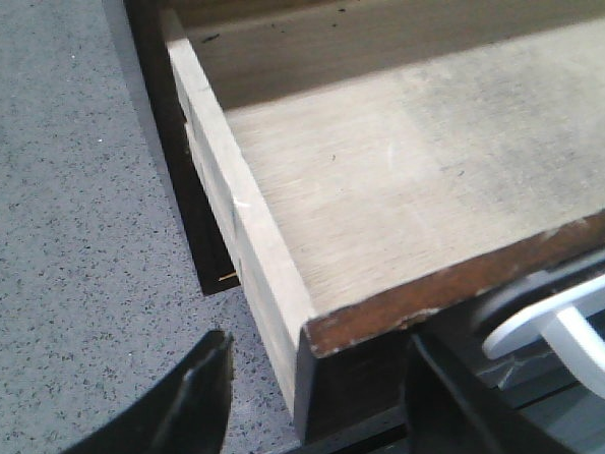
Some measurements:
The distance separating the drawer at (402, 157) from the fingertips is 0.15 metres.
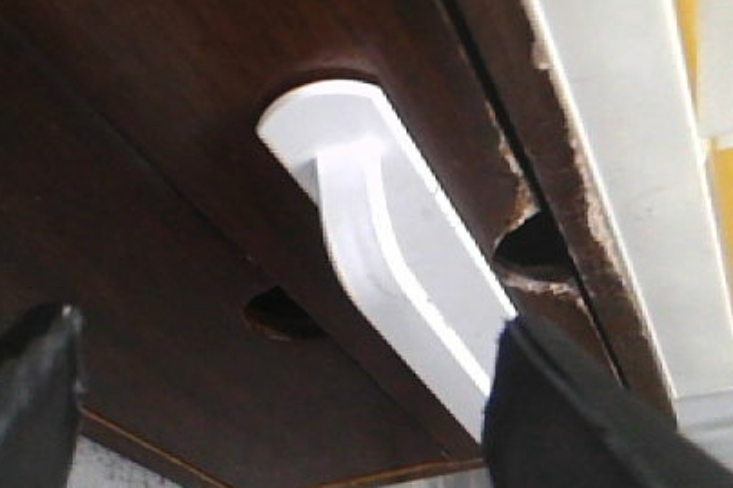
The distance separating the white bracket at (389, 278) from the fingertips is 0.08 metres.
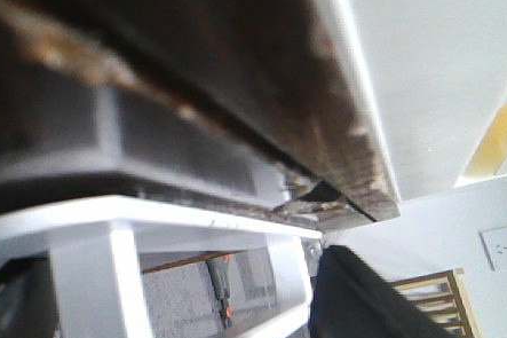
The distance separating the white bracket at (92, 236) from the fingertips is 0.03 metres.
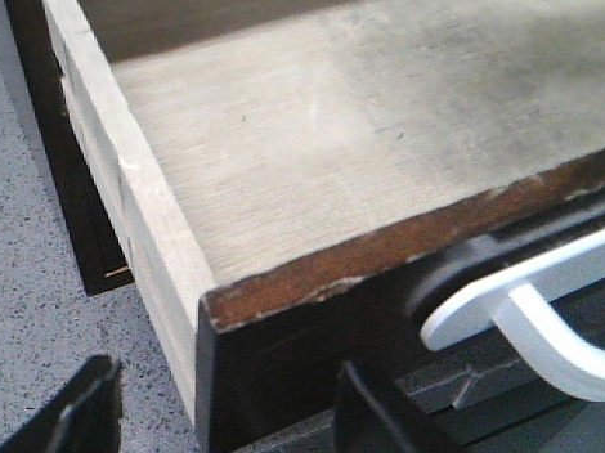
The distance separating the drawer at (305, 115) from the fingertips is 0.16 metres.
